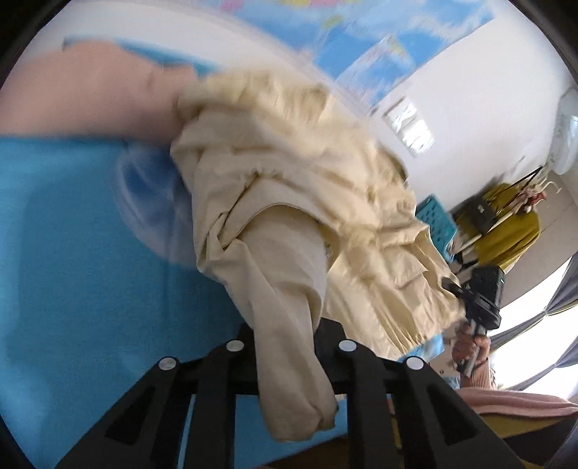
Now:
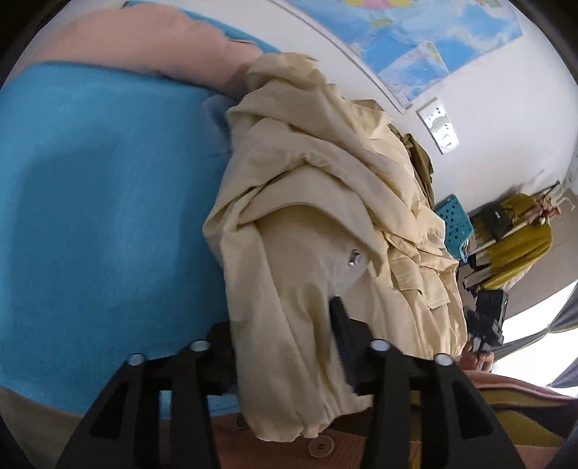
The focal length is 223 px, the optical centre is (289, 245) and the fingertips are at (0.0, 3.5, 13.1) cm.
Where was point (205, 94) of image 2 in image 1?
[119, 150]
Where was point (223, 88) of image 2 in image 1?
[149, 133]
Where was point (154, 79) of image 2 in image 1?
[66, 145]
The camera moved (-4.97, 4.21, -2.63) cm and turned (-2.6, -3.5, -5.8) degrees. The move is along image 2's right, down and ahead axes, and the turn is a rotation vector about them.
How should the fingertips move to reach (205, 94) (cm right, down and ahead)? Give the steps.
Match in image 1: (119, 150)
Lens distortion: too large to triangulate
Estimated depth ≈ 17.4 cm
Right of the camera ≈ -8.4 cm
Down from the camera ≈ -15.1 cm
From the fingertips = (right, down, depth) - fingertips = (-8.4, -15.1, 17.4) - (0.0, 3.5, 13.1) = (-8.4, -18.6, 4.3) cm
If I closed now, would that point be between the fingertips? no
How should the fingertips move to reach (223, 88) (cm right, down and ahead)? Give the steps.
Match in image 1: (149, 133)
Lens distortion: too large to triangulate
Estimated depth ≈ 17.9 cm
Right of the camera ≈ -6.7 cm
Down from the camera ≈ -16.0 cm
From the fingertips = (right, down, depth) - fingertips = (-6.7, -16.0, 17.9) - (0.0, 3.5, 13.1) = (-6.7, -19.5, 4.8) cm
If I closed now, would that point be between the fingertips? no
